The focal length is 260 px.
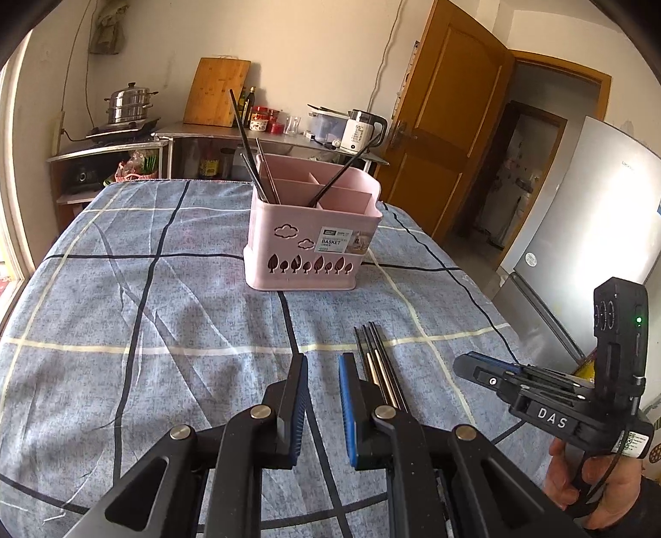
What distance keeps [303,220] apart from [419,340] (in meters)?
0.198

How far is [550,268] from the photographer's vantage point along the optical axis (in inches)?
28.88

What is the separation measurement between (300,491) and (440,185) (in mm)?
1869

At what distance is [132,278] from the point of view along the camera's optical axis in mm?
253

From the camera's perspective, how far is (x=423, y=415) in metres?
0.220

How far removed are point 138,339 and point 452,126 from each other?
182.6cm

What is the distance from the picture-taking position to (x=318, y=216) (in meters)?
0.276

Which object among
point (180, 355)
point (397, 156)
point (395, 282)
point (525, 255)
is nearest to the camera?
point (180, 355)

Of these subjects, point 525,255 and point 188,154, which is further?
point 188,154

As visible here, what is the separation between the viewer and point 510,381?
138mm

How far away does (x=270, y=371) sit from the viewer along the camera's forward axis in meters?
0.221

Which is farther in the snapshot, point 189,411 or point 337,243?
point 337,243

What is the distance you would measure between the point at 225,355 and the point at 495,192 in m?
3.806

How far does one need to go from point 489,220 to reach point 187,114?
370.4 centimetres

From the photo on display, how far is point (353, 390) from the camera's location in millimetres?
88

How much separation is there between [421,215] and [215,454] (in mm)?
1904

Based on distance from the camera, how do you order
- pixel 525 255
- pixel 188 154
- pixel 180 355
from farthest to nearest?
pixel 188 154 → pixel 525 255 → pixel 180 355

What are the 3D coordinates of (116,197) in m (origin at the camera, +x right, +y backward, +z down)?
(-0.436, -0.396, -0.159)

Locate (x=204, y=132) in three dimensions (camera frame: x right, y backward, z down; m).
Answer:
(-0.603, -1.063, -0.684)

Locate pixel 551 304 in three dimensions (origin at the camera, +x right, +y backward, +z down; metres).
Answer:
(0.818, -0.713, 0.105)

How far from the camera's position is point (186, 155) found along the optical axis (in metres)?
1.259

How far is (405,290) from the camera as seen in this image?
1.259 ft

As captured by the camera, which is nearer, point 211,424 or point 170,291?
point 211,424
